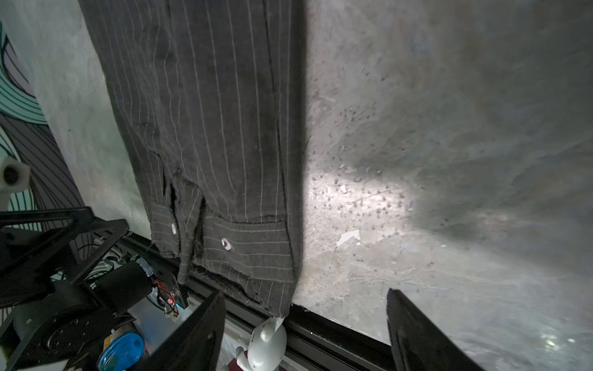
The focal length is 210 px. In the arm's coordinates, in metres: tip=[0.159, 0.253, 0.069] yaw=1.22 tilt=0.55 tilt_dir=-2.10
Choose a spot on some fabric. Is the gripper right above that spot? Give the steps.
Fabric: at (200, 63)
Going straight down, the gripper lands at: (348, 229)
Error right in the picture ≈ -0.097 m
Error up in the picture ≈ 0.100 m
Picture right, in the arm's axes = (cos(yaw), sin(yaw)) = (cos(1.22), sin(1.22)) = (0.344, 0.939)
Picture up, in the arm's axes = (-sin(yaw), cos(yaw)) = (-0.939, 0.344)
Move = error right × picture right + error up × picture up = -0.097 × (0.344, 0.939) + 0.100 × (-0.939, 0.344) = (-0.127, -0.057) m
Target = tip + move = (0.159, 0.253) + (-0.127, -0.057) = (0.032, 0.196) m
Length of the move = √((-0.127)² + (-0.057)²) = 0.139 m
Lined up (within 0.02 m)? 0.139 ≥ 0.02, so no
